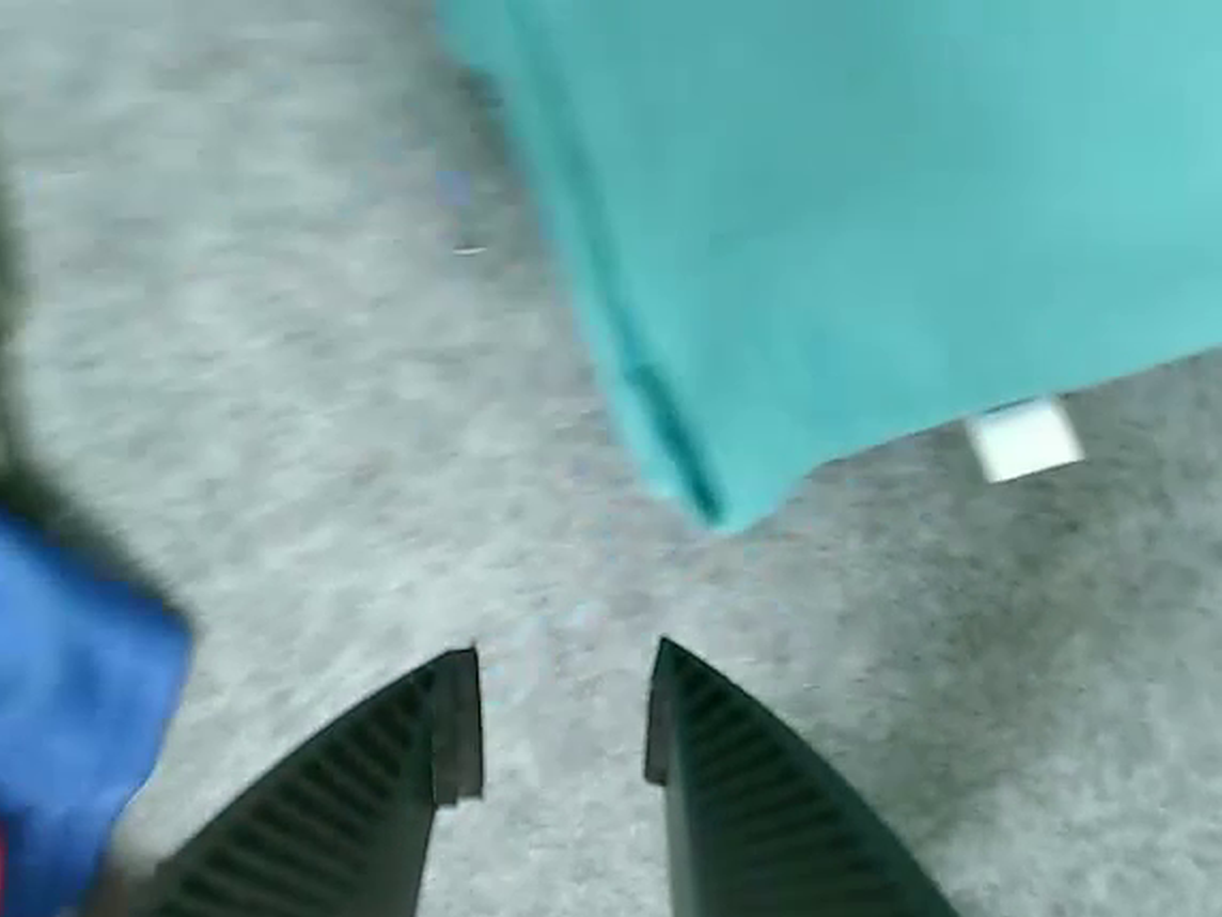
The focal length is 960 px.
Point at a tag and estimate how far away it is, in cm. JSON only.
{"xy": [1024, 439], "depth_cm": 19.8}
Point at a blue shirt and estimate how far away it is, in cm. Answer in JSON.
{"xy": [7, 665], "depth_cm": 19.0}
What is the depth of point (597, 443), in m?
0.199
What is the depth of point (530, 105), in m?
0.171
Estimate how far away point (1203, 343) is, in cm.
18.6
